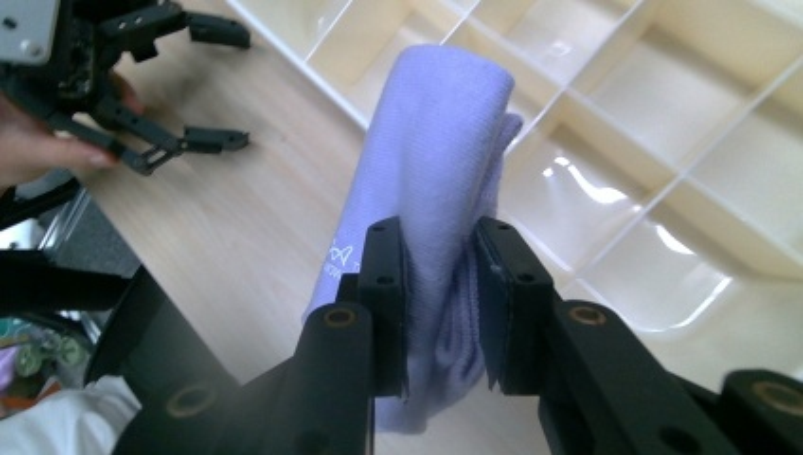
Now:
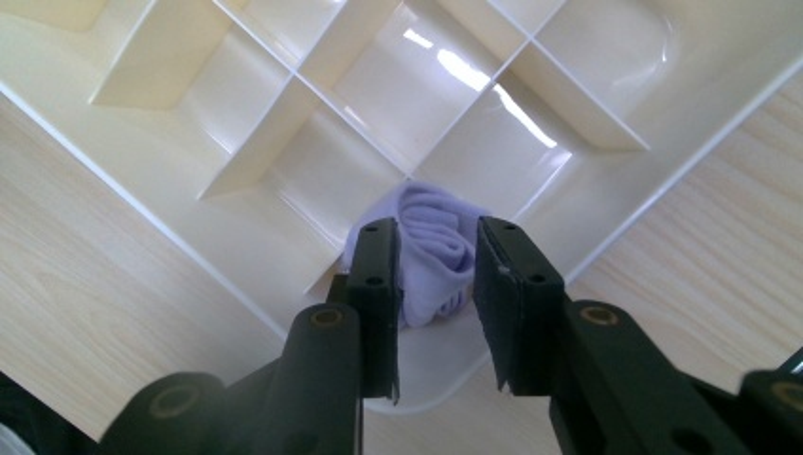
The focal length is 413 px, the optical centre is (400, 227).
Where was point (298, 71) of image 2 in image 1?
[567, 87]
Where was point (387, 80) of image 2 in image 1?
[622, 109]
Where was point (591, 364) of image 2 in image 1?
on the gripper
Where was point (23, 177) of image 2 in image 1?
[279, 201]
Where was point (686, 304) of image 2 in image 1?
out of view
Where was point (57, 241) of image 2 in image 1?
[295, 256]
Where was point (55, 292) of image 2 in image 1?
[285, 302]
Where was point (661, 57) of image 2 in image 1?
out of view
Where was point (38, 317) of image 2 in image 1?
[266, 324]
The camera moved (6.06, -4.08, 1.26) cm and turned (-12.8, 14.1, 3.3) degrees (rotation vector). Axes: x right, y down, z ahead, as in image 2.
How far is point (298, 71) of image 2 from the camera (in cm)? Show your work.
In image 1: (567, 87)
Lens distortion: small
Corrected for the turn = (567, 87) rotated by (12.8, -14.1, -3.3) degrees = (457, -20)
Disparity in x = 457 - 298 = 159 px
Pixels from centre = 457 - 400 = 57 px
Depth = (focal length · move right - pixels from centre · move ahead) / disparity = (413 · 6.06 - 57 · 1.26) / 159 = (2502.78 - 71.82) / 159 = 2430.96 / 159 = 15.3 cm
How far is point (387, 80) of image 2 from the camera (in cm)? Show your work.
In image 1: (622, 109)
Lens distortion: small
Corrected for the turn = (622, 109) rotated by (12.8, -14.1, -3.3) degrees = (508, 7)
Disparity in x = 508 - 387 = 121 px
Pixels from centre = 508 - 400 = 108 px
Depth = (focal length · move right - pixels from centre · move ahead) / disparity = (413 · 6.06 - 108 · 1.26) / 121 = (2502.78 - 136.08) / 121 = 2366.7 / 121 = 19.6 cm
